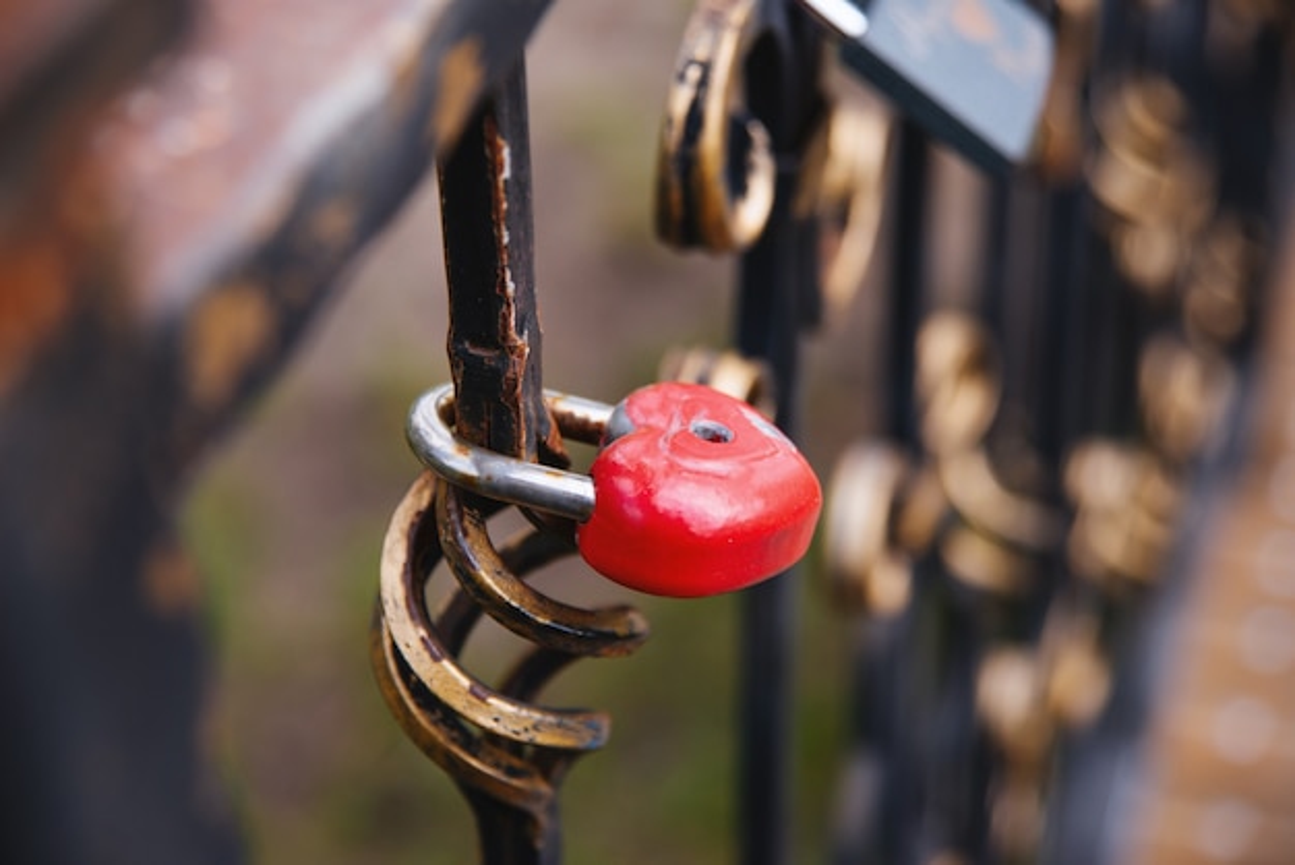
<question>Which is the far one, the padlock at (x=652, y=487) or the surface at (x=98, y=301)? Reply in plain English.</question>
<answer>Comparing the padlock at (x=652, y=487) with the surface at (x=98, y=301), the object at greater depth is the padlock at (x=652, y=487).</answer>
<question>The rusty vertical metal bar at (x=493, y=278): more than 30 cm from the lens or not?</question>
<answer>Yep.</answer>
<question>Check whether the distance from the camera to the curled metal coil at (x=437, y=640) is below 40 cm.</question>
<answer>Nope.</answer>
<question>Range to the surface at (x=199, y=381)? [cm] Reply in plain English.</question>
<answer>The surface at (x=199, y=381) appears at a camera distance of 40.0 cm.</answer>
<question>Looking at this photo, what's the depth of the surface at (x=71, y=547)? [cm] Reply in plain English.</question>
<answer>In camera coordinates, the surface at (x=71, y=547) has a depth of 37.8 cm.</answer>
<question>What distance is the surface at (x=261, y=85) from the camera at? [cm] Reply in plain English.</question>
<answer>The range from the camera to the surface at (x=261, y=85) is 41.8 cm.</answer>
